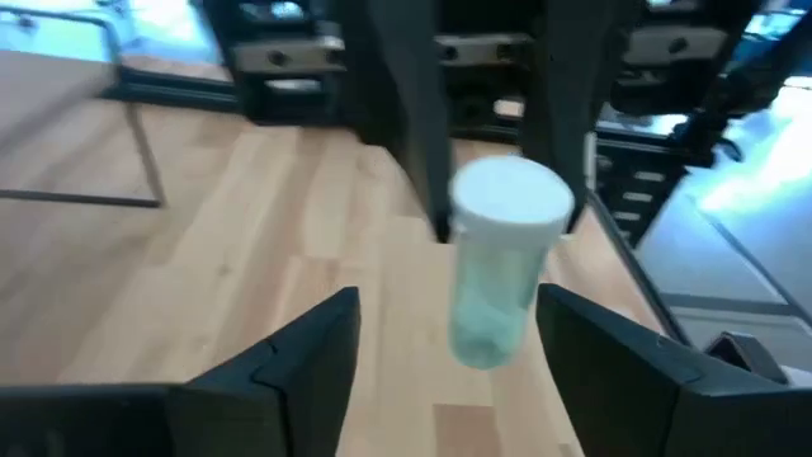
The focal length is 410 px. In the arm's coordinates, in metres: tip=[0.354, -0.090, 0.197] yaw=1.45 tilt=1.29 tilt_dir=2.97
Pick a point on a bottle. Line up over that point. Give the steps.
Bottle: pixel (504, 265)
Spot straight below the gripper: (448, 304)
Offset right in the picture ~ 0.007 m
Offset up in the picture ~ -0.008 m (as if seen from straight overhead; perspective puts the point's pixel above the landing spot)
Picture right, in the arm's axes = (cos(yaw), sin(yaw)) = (cos(1.45), sin(1.45)) = (0.121, 0.993)
Picture up, in the arm's axes = (-sin(yaw), cos(yaw)) = (-0.993, 0.121)
Move = offset right * picture right + offset up * picture up = 0.007 * (0.121, 0.993) + (-0.008) * (-0.993, 0.121) = (0.009, 0.006) m
New position = tip + move = (0.354, -0.090) + (0.009, 0.006) = (0.363, -0.084) m
Length of the move = sqrt(0.009**2 + 0.006**2) = 0.011 m
Lined up before the move (within 0.02 m)? 0.011 < 0.02, so yes
